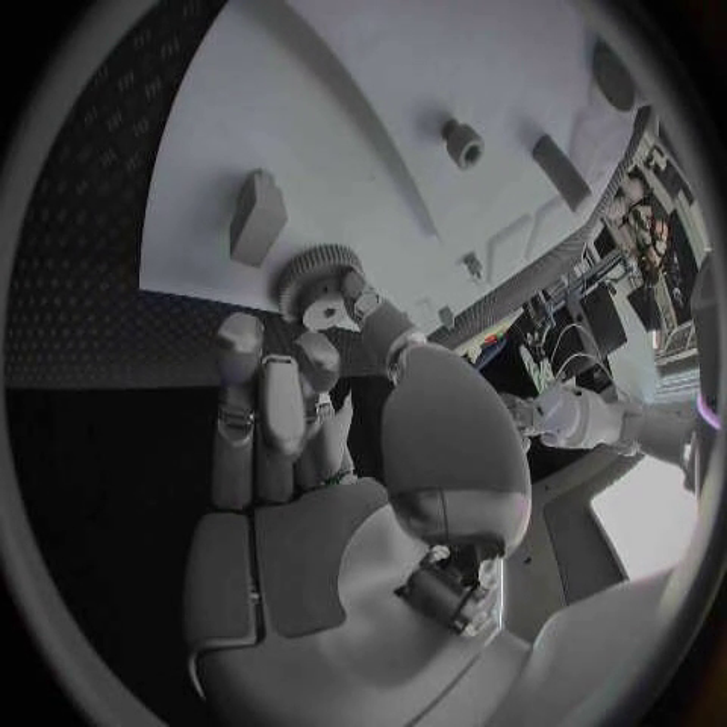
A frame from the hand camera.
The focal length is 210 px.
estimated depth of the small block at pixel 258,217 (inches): 2.1
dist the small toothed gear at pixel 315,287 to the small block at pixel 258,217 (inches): 2.6
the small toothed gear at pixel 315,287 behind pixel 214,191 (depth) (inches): 2.4
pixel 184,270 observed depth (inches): 3.0
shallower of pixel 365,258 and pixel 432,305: pixel 365,258
